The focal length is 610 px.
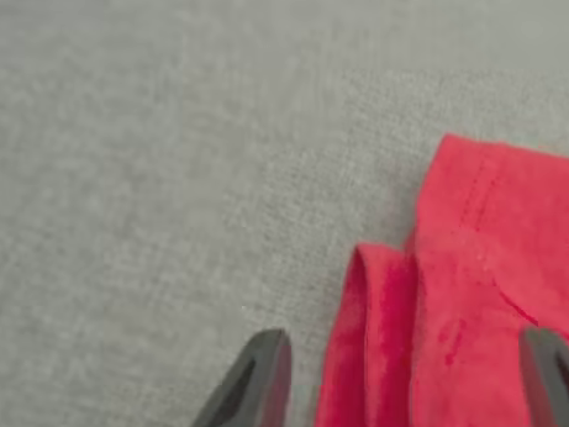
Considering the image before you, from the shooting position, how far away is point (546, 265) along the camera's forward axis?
5.76 inches

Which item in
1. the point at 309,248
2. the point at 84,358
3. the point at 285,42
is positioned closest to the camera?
the point at 84,358

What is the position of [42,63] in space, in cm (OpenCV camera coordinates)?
(-6.0, -3.7, 17.7)

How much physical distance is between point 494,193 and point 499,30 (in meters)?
0.139

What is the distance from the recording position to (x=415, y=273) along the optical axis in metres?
0.138

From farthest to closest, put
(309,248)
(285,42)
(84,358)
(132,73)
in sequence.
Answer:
(285,42) → (132,73) → (309,248) → (84,358)

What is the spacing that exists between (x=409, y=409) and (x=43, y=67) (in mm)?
127

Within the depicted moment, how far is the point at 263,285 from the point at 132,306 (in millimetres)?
28

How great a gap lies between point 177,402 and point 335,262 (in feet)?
0.171

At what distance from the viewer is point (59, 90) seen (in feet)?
0.561

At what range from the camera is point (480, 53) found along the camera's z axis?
24.3 centimetres

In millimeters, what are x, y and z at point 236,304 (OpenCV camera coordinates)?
(-10, 20, 139)

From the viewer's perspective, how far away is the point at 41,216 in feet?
0.474

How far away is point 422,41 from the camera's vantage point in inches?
9.32

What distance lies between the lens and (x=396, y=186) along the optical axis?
0.175 m

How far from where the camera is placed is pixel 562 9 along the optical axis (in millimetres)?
313

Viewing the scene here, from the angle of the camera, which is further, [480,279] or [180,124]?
[180,124]

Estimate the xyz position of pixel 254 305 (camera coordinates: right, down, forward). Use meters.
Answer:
(-0.006, 0.021, 0.139)

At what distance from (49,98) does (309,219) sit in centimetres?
7.0

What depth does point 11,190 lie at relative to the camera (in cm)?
14.8

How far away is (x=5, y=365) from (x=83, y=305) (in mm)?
18

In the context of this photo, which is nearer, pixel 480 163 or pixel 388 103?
pixel 480 163

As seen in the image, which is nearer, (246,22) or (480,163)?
(480,163)
